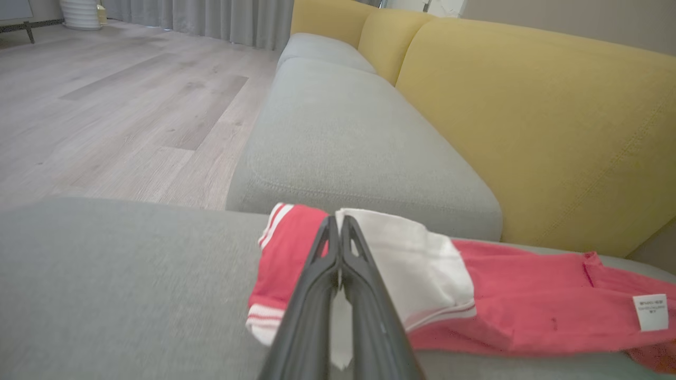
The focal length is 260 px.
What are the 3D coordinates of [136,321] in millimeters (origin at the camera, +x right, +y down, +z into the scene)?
(-148, 88, 183)

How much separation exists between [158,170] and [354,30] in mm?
2120

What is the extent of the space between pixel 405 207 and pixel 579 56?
47.8 centimetres

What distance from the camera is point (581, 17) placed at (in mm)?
758

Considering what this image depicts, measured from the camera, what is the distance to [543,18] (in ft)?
2.940

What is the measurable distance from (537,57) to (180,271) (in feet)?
2.649

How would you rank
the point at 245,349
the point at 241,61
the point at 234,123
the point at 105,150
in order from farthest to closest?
the point at 241,61
the point at 234,123
the point at 105,150
the point at 245,349

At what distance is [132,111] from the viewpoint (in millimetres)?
1193

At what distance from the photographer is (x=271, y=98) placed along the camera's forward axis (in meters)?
0.749

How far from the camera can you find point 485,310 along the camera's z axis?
0.226m

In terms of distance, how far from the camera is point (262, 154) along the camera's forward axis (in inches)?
18.80

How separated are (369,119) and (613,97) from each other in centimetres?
46.9

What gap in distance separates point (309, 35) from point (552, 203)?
2.168 metres

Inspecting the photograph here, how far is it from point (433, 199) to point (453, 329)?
32.5 centimetres

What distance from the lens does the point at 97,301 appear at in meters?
0.188

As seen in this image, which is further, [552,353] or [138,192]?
[138,192]

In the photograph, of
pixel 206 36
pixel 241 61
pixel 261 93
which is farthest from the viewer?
pixel 206 36

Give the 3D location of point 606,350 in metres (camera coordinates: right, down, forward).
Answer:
(0.236, 0.131, 0.212)

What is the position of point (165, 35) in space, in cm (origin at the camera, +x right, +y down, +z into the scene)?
(-180.5, -174.0, 259.5)

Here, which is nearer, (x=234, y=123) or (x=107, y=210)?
(x=107, y=210)

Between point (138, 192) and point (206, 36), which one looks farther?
point (206, 36)

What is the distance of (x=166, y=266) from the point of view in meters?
0.226

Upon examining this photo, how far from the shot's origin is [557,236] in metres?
0.512
